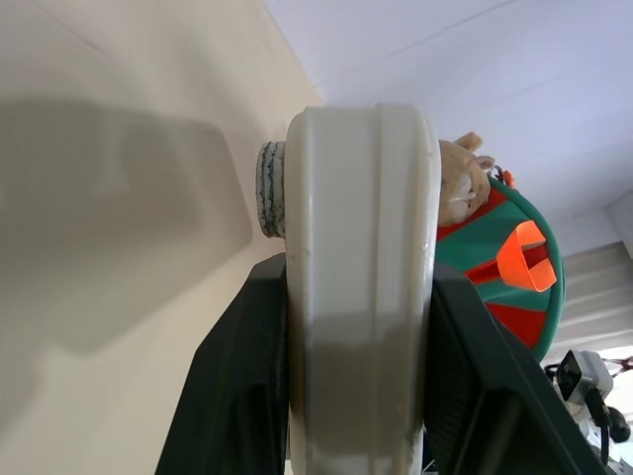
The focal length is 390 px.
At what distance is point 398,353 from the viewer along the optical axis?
70mm

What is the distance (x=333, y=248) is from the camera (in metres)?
0.069

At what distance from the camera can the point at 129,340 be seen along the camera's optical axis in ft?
0.404

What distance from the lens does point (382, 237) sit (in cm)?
6.9

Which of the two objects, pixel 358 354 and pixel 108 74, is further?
pixel 108 74

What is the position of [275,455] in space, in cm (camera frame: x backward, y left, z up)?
(-6.2, 0.7, -3.5)

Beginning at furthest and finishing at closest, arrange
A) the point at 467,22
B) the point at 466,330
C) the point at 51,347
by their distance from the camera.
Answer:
the point at 467,22 > the point at 51,347 > the point at 466,330

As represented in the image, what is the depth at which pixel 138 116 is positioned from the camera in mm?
160

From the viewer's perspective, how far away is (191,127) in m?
0.196

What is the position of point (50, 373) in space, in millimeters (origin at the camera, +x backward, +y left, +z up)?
(-100, 69, -35)

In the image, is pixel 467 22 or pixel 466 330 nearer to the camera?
pixel 466 330

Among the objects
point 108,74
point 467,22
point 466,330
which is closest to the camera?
point 466,330

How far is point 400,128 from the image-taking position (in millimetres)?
69

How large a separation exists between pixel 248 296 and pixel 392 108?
0.142ft

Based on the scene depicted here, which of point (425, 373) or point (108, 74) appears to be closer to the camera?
point (425, 373)

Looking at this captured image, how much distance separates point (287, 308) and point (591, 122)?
3.332 feet

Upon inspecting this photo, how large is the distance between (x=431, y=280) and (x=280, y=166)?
0.036 m

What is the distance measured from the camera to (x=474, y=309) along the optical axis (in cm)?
6.8

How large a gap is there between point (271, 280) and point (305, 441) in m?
0.032

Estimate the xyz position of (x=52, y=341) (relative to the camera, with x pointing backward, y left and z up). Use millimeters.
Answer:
(-102, 70, -27)

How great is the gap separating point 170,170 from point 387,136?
12.8 centimetres

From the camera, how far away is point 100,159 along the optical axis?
5.33 inches
